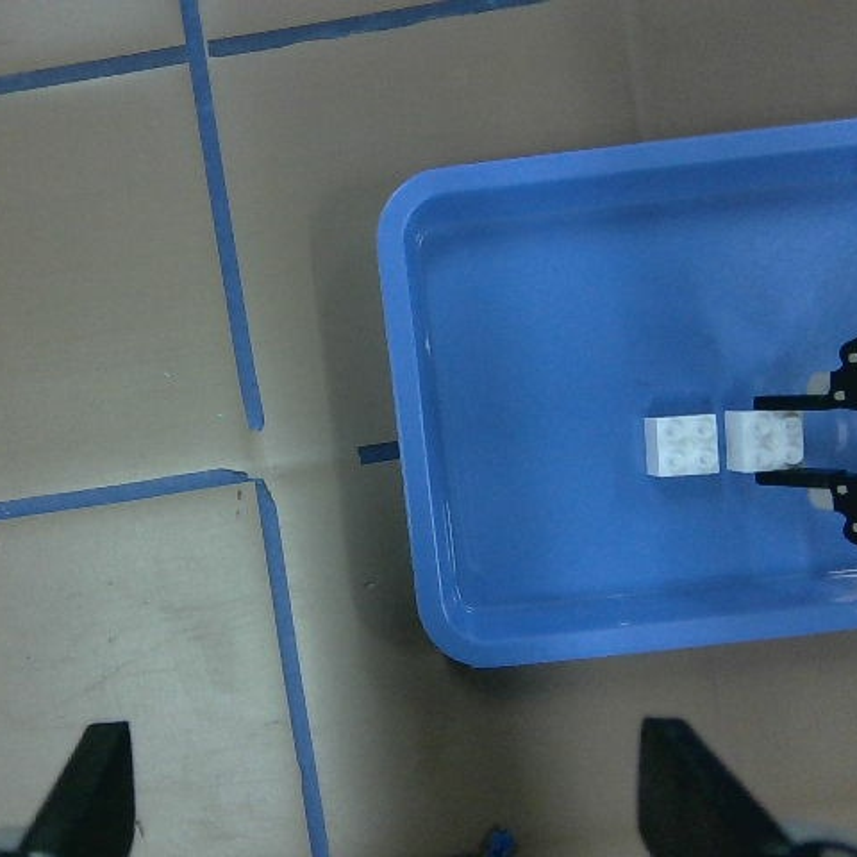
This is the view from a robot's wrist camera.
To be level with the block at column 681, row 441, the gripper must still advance 285 millimetres.
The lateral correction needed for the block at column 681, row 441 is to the right.
